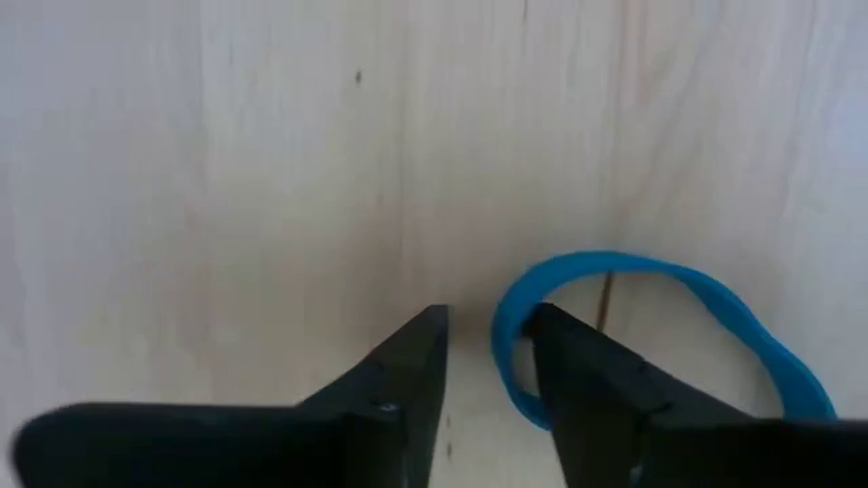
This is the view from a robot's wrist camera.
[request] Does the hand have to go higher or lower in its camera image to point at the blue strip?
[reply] down
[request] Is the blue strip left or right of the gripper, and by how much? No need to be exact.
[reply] right: 0.08 m
